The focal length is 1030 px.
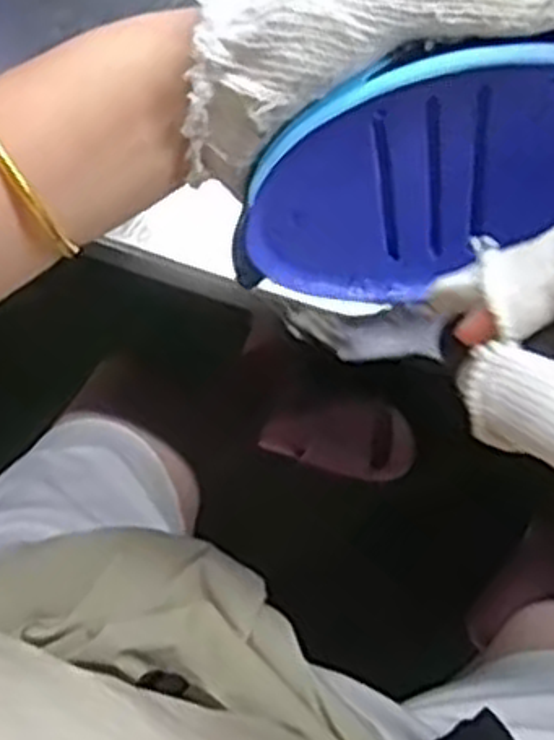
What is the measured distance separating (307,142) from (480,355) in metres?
0.084

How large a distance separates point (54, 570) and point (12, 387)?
76.2 centimetres

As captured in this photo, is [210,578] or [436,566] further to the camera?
[436,566]

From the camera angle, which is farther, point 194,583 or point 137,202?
point 194,583

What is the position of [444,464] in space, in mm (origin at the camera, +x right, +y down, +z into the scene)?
(190, 104, 1193)

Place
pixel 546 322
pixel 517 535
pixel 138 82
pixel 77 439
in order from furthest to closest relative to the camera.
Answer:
pixel 517 535
pixel 77 439
pixel 138 82
pixel 546 322

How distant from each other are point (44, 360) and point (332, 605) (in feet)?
1.400

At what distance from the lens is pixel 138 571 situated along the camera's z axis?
1.506 feet

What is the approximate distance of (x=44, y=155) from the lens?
0.301m

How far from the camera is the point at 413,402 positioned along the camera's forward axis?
46.92 inches

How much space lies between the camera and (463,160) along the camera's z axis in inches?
12.54

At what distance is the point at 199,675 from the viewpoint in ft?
1.412

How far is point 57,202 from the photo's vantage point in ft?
1.012

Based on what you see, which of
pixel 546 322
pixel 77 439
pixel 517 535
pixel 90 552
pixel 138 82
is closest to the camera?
pixel 546 322

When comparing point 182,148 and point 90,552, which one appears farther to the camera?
point 90,552

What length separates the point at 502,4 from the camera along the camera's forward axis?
0.276 meters

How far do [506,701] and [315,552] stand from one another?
2.014 feet

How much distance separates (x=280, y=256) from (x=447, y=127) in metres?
0.068

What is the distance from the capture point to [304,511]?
1199 mm

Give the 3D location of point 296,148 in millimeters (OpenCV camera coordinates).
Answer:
(6, -67, 305)

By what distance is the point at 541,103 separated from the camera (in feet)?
0.987

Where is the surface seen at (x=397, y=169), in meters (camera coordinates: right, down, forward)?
(0.038, -0.063, 0.320)
